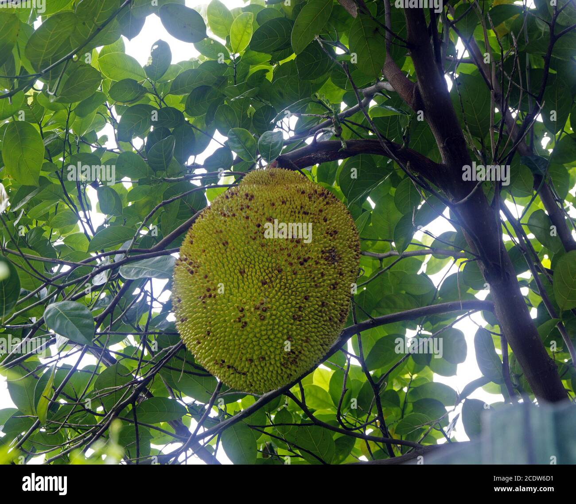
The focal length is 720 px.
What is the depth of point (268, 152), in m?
1.27
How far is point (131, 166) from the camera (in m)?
1.50
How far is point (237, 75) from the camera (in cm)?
161.8
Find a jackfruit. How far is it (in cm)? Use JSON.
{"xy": [266, 281], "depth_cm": 109.7}
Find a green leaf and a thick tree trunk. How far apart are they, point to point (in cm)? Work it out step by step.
Green leaf: pixel (472, 103), depth ≈ 136.8 cm
Thick tree trunk: pixel (478, 219), depth ≈ 131.6 cm
Gap in the image plane ≈ 22.3 cm
Depth gap = 136.8 − 131.6 = 5.2 cm
Total distance = √(gap in the image plane² + depth gap²) = √(22.3² + 5.2²) = 22.9 cm
